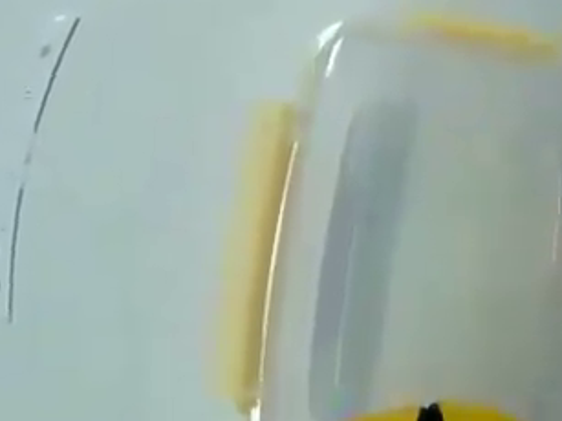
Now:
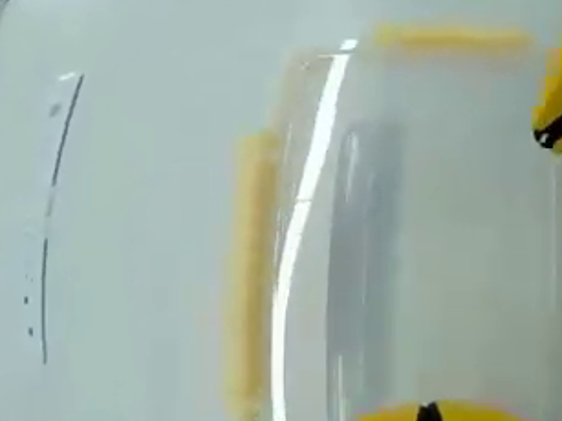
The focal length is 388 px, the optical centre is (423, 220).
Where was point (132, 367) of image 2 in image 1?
[111, 339]
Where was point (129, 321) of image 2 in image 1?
[111, 291]
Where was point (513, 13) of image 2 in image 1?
[539, 18]
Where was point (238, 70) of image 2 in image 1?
[251, 38]
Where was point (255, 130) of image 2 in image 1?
[264, 103]
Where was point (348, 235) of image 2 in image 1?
[355, 222]
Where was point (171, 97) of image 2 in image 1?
[175, 58]
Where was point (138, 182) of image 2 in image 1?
[131, 144]
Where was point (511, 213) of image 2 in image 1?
[520, 216]
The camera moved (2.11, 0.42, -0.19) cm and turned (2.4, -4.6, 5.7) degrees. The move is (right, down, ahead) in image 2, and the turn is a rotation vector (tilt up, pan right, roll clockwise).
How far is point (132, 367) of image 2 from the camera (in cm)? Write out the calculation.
In image 1: (111, 339)
Lens distortion: too large to triangulate
Estimated depth ~ 20.2 cm
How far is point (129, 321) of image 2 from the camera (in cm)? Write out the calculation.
In image 1: (111, 291)
Lens distortion: too large to triangulate
Estimated depth ~ 20.7 cm
